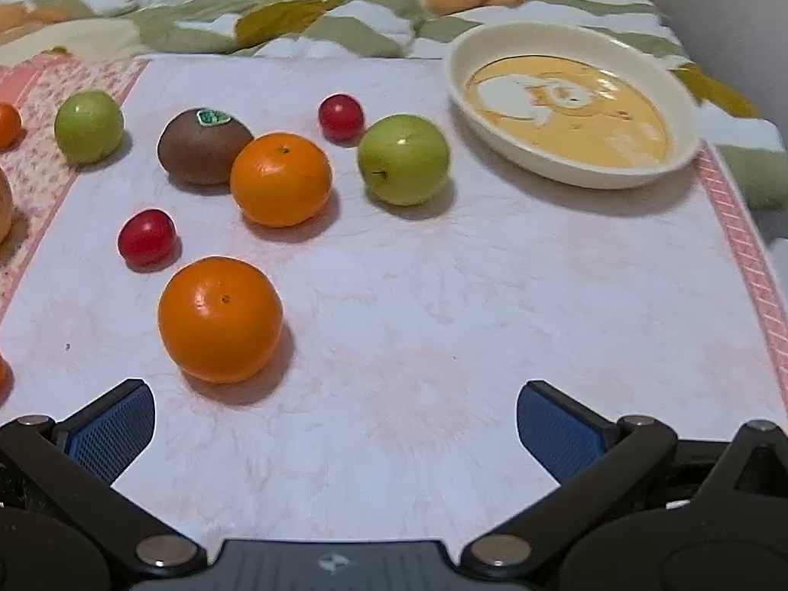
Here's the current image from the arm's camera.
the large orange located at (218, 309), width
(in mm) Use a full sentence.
From the image, the width of the large orange located at (218, 309) is estimated at 57 mm.
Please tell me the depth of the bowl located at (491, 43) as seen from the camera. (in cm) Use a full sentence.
Along the camera's viewing axis, the bowl located at (491, 43) is 43.0 cm out.
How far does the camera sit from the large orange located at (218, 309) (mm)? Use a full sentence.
In camera coordinates, the large orange located at (218, 309) has a depth of 245 mm.
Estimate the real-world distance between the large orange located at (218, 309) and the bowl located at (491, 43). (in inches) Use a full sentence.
Taking depth into account, the large orange located at (218, 309) and the bowl located at (491, 43) are 12.6 in apart.
